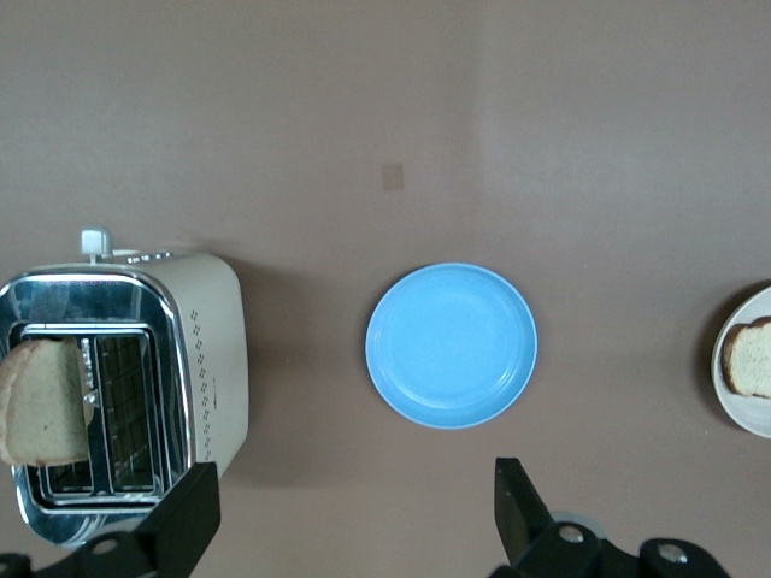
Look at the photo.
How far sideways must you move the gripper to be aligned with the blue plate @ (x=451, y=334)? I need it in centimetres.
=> About 8.3 cm to the right, I think.
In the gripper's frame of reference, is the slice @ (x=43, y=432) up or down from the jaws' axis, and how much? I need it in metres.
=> Move 0.064 m down.
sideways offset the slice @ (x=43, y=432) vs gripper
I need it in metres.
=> Maybe 0.261 m to the left.
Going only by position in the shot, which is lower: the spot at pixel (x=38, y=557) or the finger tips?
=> In the shot, the spot at pixel (x=38, y=557) appears lower than the finger tips.
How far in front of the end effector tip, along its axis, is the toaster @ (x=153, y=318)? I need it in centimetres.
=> Still 20.7 cm.
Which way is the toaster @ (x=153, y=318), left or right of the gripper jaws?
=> Pretty sure it's left.
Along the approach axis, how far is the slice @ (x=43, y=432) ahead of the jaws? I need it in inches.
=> Looks like 7.6 in.
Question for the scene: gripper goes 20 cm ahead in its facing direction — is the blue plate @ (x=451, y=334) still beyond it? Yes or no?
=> yes
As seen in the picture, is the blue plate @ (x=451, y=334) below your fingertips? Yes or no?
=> No.
